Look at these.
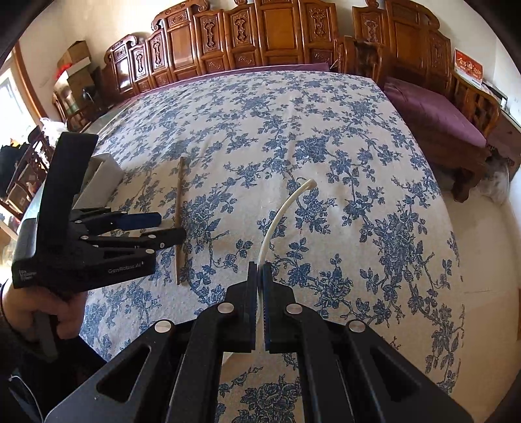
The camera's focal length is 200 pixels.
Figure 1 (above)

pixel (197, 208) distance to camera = 23.4 cm
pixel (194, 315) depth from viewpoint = 16.3 cm
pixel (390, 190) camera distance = 20.8 cm
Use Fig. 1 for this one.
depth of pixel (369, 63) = 56.0 cm
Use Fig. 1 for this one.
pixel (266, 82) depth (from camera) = 46.2 cm
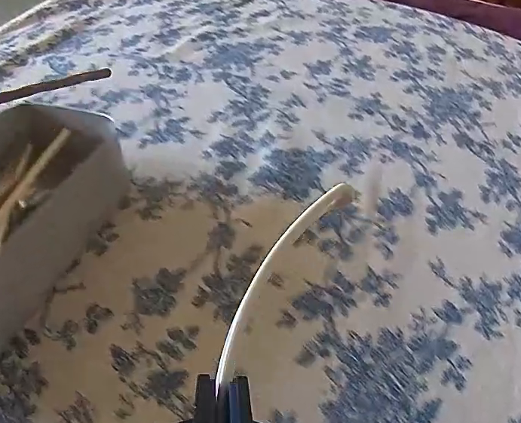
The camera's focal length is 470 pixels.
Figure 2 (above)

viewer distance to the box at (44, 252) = 24.8 cm
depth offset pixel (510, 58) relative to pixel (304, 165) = 18.3 cm
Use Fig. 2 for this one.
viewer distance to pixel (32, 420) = 20.1 cm
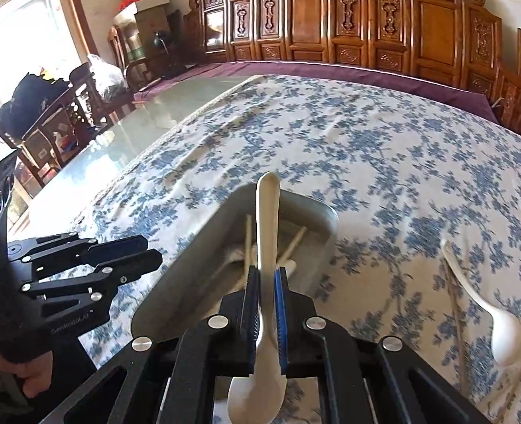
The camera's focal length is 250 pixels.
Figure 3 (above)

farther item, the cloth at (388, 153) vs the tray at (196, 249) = the cloth
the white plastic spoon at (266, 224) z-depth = 13.1 cm
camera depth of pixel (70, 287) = 10.9 cm
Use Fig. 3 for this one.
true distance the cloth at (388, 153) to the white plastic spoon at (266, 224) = 32.0 cm
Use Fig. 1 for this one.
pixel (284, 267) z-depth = 17.9 cm
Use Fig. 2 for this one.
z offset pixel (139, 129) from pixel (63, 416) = 17.9 cm
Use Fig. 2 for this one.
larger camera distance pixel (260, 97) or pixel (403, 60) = pixel (403, 60)
